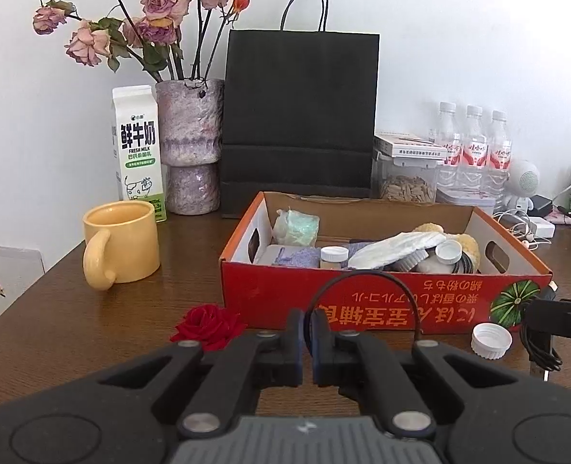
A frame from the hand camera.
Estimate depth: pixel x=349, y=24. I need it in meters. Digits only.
0.604
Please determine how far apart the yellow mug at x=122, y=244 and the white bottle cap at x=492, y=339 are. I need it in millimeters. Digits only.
407
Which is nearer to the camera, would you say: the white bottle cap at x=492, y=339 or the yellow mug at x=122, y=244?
white bottle cap
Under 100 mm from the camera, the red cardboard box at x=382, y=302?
No
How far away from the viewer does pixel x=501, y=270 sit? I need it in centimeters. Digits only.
39.0
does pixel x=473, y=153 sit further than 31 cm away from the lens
Yes
